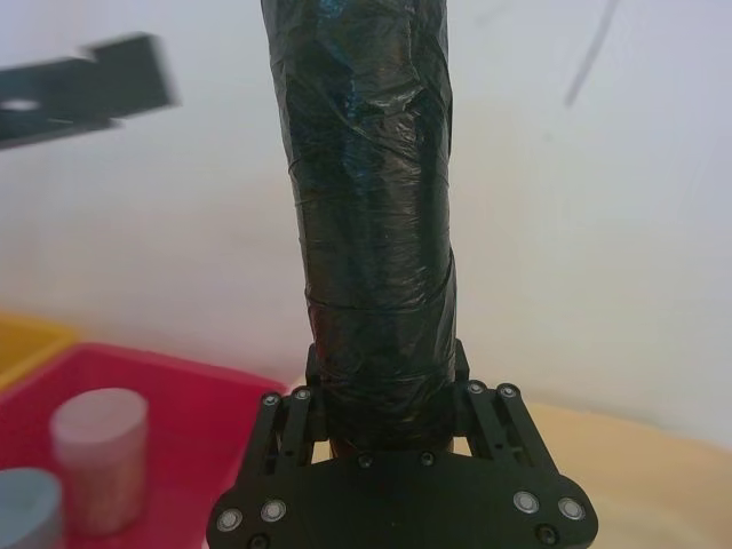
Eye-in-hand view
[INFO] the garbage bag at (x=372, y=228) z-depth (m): 0.119
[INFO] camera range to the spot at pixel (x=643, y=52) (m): 0.299
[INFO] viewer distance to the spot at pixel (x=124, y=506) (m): 0.286
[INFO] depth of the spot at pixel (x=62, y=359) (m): 0.340
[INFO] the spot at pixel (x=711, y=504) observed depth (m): 0.352
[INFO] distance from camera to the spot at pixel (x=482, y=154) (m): 0.340
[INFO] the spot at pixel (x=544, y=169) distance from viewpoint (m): 0.339
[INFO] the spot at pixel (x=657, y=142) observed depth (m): 0.321
